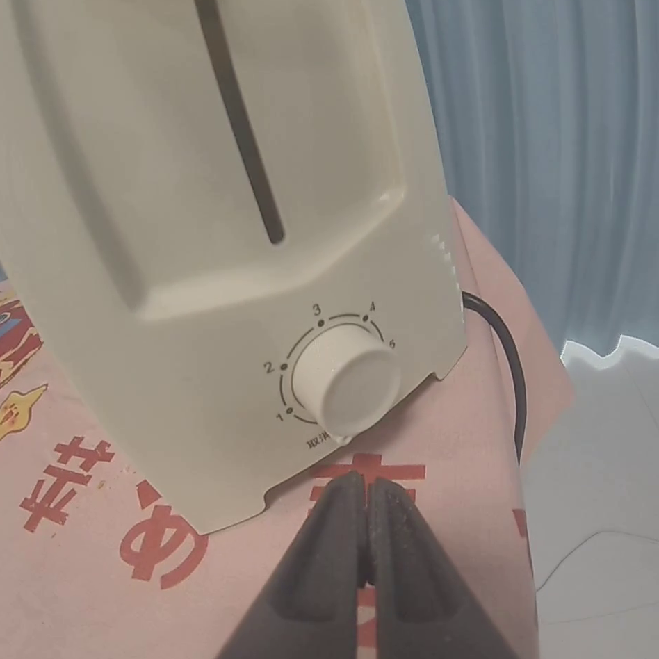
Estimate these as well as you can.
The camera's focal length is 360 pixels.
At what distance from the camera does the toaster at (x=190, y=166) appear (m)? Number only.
0.070
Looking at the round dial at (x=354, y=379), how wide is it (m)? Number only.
0.026
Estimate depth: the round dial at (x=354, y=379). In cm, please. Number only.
9.1
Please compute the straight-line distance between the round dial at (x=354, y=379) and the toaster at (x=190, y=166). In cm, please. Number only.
6.3
